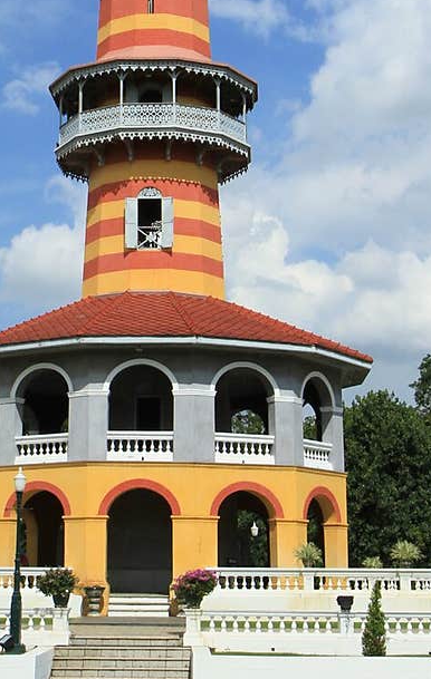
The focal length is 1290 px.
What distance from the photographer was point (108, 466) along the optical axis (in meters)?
35.4

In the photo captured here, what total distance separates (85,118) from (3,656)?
68.2 feet

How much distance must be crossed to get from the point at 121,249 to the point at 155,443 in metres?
6.89

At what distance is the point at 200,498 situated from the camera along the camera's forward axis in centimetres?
3555

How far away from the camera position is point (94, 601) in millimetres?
32978

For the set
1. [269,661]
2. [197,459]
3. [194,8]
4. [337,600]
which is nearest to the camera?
[269,661]

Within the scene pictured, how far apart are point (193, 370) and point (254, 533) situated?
2333 cm

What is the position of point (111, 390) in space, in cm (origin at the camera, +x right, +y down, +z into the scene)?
(-312, 150, 3882)

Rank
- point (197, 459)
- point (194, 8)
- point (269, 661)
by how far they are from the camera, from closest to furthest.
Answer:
1. point (269, 661)
2. point (197, 459)
3. point (194, 8)

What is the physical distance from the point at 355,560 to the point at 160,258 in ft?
62.6

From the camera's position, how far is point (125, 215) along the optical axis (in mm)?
40489

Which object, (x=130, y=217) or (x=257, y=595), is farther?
(x=130, y=217)

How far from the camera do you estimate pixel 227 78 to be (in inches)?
1612

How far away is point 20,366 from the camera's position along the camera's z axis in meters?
37.4

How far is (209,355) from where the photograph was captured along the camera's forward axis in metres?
36.1

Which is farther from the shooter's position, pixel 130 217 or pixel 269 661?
pixel 130 217

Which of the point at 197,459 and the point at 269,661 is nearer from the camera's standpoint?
the point at 269,661

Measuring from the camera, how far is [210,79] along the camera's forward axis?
4101cm

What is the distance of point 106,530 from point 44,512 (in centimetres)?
515

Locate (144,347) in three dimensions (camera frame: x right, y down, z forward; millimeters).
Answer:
(-1935, 195, 35372)

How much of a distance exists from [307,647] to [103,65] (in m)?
20.3

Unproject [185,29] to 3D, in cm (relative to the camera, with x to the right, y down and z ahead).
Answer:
(-97, -1034, 4233)

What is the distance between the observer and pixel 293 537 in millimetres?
36609
